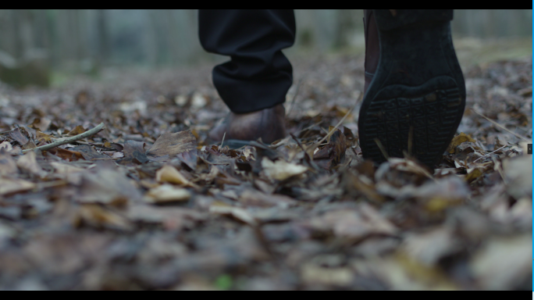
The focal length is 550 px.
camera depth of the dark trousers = 73cm.
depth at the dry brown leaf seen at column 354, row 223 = 42cm.
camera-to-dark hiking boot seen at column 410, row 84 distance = 56cm.
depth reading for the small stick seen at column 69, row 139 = 61cm.
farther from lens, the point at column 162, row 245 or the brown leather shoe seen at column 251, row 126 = The brown leather shoe seen at column 251, row 126.
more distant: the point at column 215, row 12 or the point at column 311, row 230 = The point at column 215, row 12.
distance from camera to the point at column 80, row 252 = 40cm.
